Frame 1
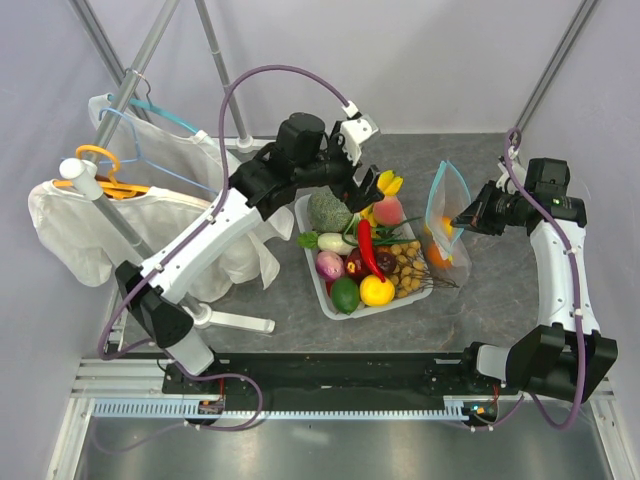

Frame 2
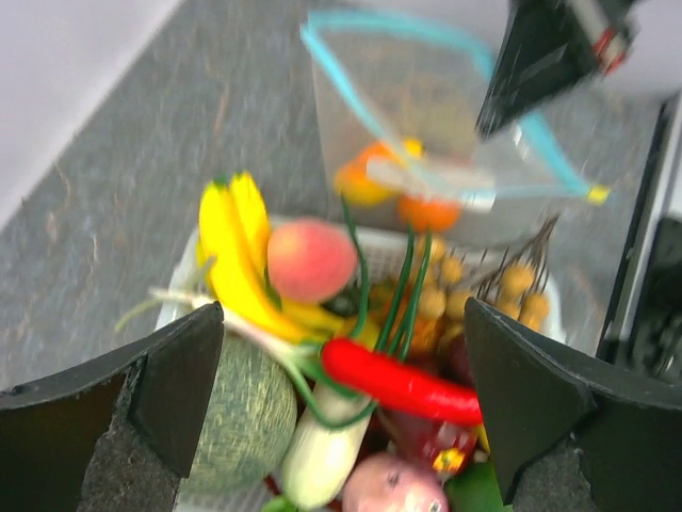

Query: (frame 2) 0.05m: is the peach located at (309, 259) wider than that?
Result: yep
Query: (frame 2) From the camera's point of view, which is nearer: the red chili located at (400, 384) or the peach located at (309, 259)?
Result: red chili
